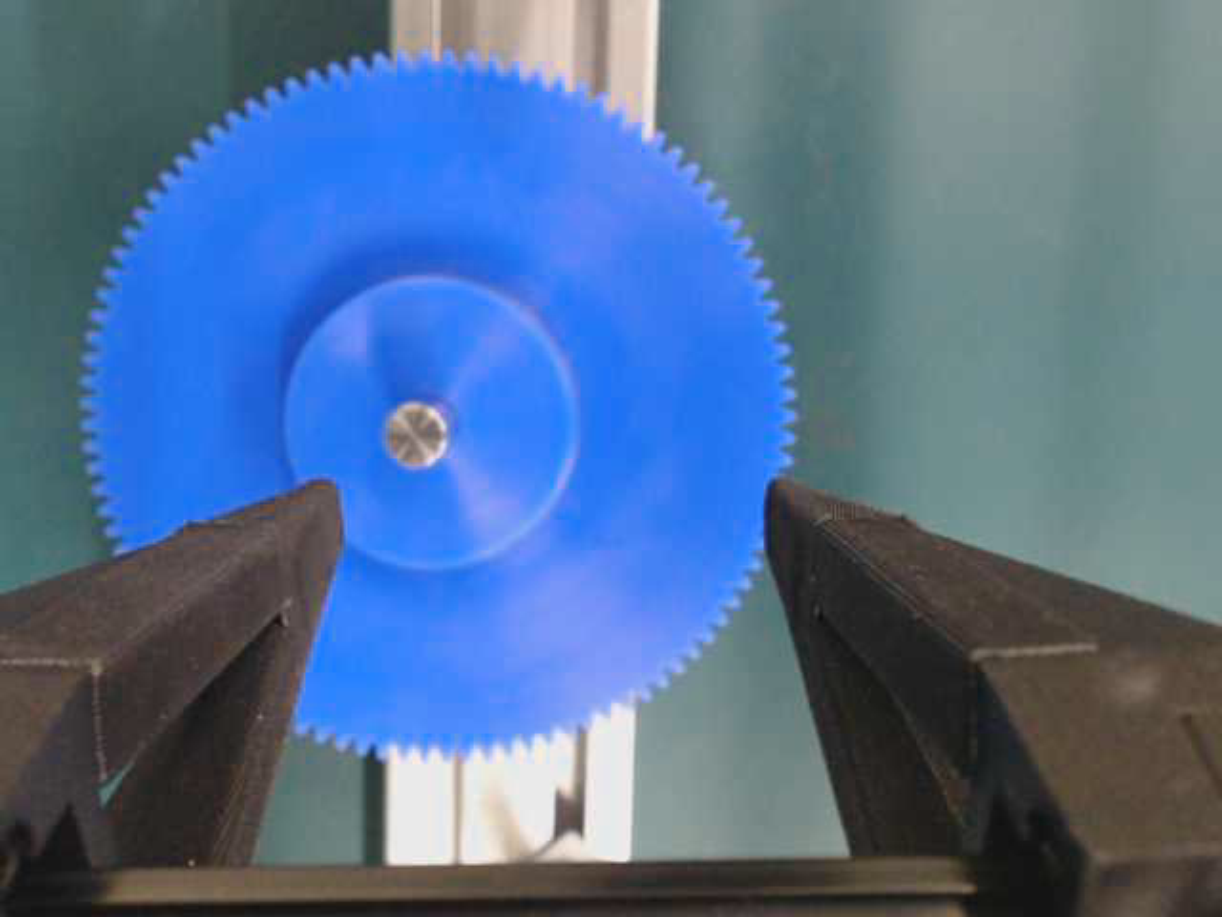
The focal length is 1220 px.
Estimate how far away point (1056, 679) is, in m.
0.094
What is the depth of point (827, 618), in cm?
13.9
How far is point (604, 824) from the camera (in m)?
0.296
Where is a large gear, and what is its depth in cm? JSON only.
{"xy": [426, 285], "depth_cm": 24.6}
